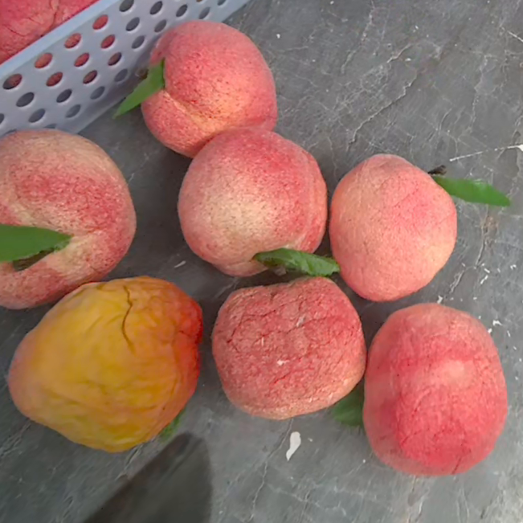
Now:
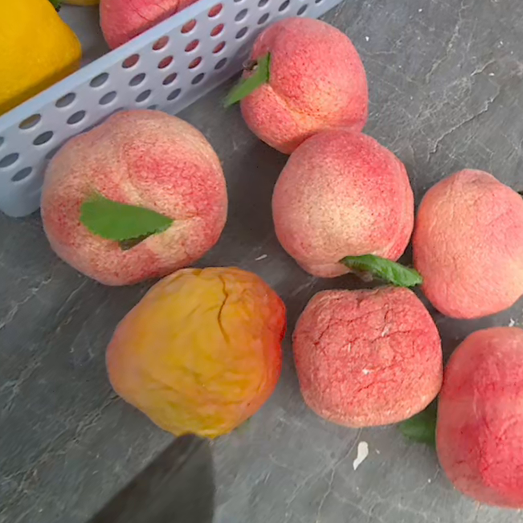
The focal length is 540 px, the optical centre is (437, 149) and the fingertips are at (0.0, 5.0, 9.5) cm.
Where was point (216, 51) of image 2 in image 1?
[112, 63]
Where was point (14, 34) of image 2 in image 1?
out of view
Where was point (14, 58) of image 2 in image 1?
out of view
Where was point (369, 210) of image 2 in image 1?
[271, 205]
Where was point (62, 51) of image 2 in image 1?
out of view
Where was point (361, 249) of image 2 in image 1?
[270, 244]
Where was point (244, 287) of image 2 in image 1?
[152, 294]
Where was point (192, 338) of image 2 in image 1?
[94, 351]
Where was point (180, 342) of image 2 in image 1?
[81, 356]
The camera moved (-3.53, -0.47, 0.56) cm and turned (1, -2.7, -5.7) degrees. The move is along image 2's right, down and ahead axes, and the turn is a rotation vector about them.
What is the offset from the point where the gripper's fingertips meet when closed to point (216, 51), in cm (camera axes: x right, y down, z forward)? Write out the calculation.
Same point in image 1: (112, 63)
Lens distortion: small
Corrected for the turn = (112, 63) rotated by (-1, 2.7, 5.7) degrees = (156, 45)
Shift in x = 156 - 216 = -60 px
Pixels from centre = 156 - 437 = -281 px
Depth = (focal length * move right - pixels from centre * move ahead) / shift = (540 * (-3.53) - (-281) * 0.56) / (-60) = (-1906.2 - (-157.36)) / (-60) = -1748.84 / (-60) = 29.1 cm
Right of the camera ~ -12.0 cm
Down from the camera ~ -5.0 cm
Offset = (right, down, depth) - fingertips = (-12.0, -5.0, 29.1) - (0.0, 5.0, 9.5) = (-12.0, -10.0, 19.6) cm
If I closed now, would that point be between the fingertips? no
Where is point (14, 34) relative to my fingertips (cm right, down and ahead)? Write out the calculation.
Same point in image 1: out of view, so can't triangulate
Depth by eye ~ 24.0 cm
Right of the camera ~ -18.8 cm
Down from the camera ~ -4.8 cm
Offset = (right, down, depth) - fingertips = (-18.8, -4.8, 24.0) - (0.0, 5.0, 9.5) = (-18.8, -9.8, 14.5) cm
If I closed now, would that point be between the fingertips? no
